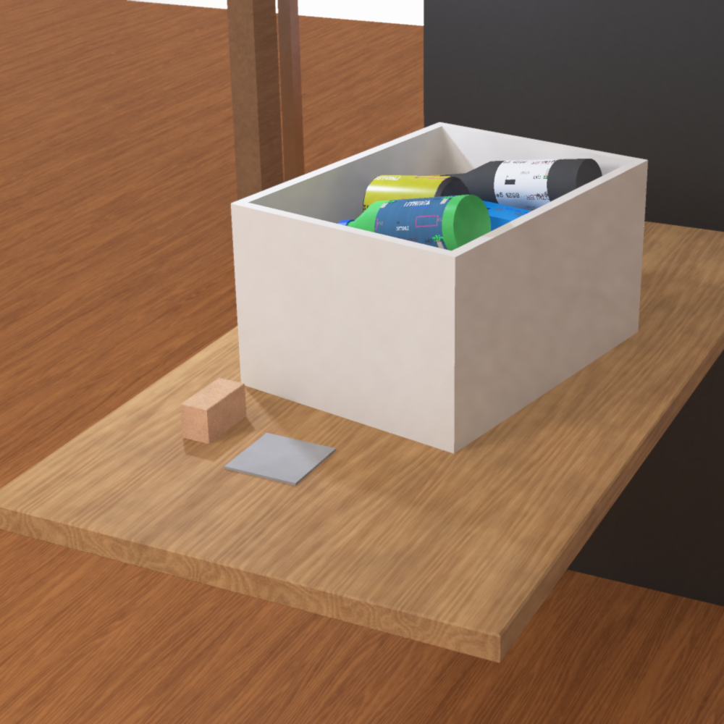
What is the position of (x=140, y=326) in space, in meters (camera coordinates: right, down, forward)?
(-0.512, -0.083, 3.599)

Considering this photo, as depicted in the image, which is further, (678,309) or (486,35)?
(486,35)

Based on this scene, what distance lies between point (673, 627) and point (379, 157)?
3.204 ft

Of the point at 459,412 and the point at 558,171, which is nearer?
the point at 459,412

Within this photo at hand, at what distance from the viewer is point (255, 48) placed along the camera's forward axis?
151.88 inches

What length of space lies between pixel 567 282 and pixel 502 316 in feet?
0.45

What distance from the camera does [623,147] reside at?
2272 mm

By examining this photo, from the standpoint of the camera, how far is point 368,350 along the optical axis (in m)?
1.66

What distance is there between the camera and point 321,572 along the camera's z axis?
4.682 feet

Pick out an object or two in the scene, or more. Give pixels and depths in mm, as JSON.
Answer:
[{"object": "box", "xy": [213, 410], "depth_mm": 1661}, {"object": "tile", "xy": [280, 459], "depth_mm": 1626}]

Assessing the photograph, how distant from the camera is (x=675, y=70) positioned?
2193 millimetres

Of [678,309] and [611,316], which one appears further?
[678,309]

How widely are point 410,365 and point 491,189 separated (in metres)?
0.34

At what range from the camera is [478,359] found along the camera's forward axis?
5.351ft

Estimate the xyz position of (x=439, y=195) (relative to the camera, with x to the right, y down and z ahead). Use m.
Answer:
(0.087, -0.187, 1.748)

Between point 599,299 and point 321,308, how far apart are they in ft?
1.15

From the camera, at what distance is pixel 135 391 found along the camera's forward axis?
3274 mm

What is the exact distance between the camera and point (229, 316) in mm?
3640
